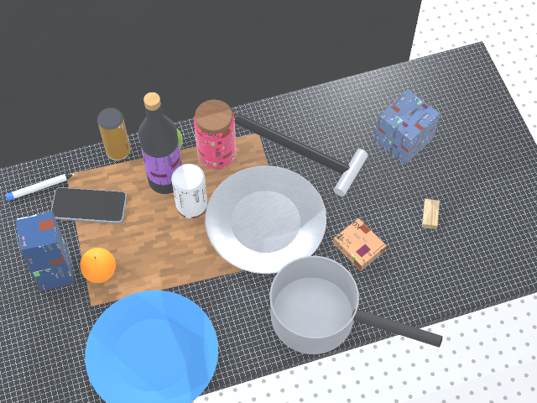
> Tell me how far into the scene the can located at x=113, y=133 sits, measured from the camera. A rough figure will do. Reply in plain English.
In camera coordinates, the can located at x=113, y=133 has a depth of 7 ft.
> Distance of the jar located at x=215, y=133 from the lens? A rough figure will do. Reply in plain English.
The jar located at x=215, y=133 lies at roughly 7 ft from the camera.
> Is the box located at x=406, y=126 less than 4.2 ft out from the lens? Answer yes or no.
No.
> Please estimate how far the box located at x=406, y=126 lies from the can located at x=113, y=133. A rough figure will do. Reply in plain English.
The can located at x=113, y=133 lies at a distance from the box located at x=406, y=126 of about 2 ft.
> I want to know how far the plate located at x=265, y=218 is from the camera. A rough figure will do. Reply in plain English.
The camera's distance to the plate located at x=265, y=218 comes out to 7 ft.
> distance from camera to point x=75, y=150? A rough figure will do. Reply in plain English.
Along the camera's viewing axis, point x=75, y=150 is 7 ft out.
